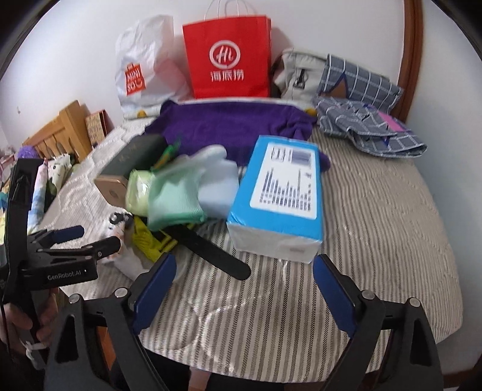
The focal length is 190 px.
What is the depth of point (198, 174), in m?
0.202
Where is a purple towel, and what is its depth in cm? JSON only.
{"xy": [233, 125], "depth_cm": 38.9}
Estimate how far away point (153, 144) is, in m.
0.261
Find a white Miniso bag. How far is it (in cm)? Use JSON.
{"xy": [148, 78], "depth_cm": 38.8}
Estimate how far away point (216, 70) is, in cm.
41.5
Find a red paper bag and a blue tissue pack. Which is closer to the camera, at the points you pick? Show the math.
Red paper bag: pixel (228, 50), depth ≈ 36.6 cm
Blue tissue pack: pixel (275, 217), depth ≈ 16.5 cm
Compare the depths: 16.5 < 36.6
Answer: blue tissue pack
